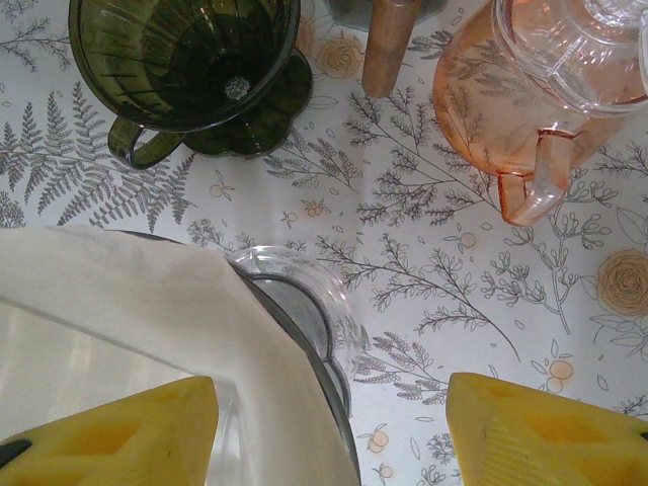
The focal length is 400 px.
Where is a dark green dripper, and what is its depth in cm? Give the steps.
Location: (183, 61)
Edge pixels: (87, 84), (311, 84)
Size in the image = 311 - 87 = 224 px
True size ≈ 12.4 cm
Depth = focal length × true size / size in the image = 400 × 12.4 / 224 = 22.1 cm
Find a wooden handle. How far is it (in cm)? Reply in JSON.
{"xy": [390, 46], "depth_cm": 18.0}
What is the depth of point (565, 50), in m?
0.151
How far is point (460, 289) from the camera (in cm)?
23.9
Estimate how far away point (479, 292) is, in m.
0.238
